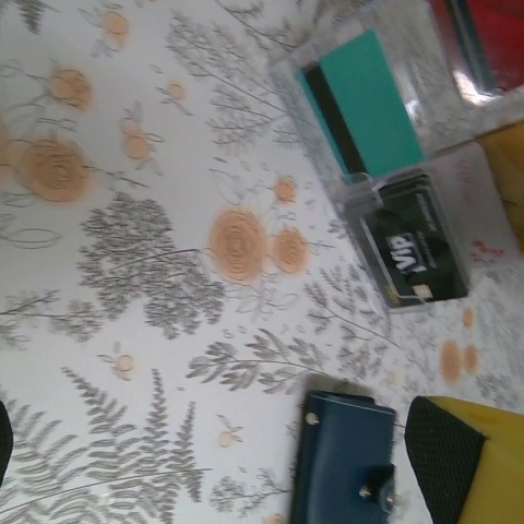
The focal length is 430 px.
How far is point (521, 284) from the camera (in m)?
0.489
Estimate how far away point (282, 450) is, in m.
0.247
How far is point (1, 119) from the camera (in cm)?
17.1
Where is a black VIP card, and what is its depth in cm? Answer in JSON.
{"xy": [405, 246], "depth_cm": 28.6}
